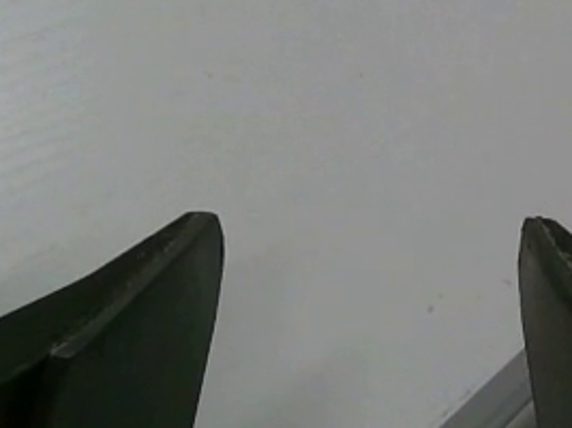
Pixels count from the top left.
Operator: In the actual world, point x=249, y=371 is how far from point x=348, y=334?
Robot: about 3.6 centimeters
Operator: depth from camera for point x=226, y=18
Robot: about 25.1 centimeters
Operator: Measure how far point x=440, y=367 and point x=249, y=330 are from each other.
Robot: about 7.5 centimeters
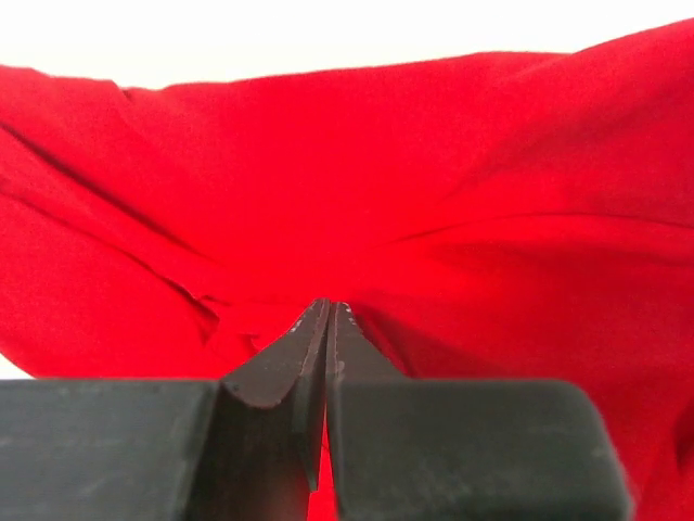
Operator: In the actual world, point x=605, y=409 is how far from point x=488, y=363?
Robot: about 3.9 centimeters
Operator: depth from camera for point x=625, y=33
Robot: about 12.6 centimeters
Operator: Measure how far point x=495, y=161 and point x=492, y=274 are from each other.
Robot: about 3.8 centimeters
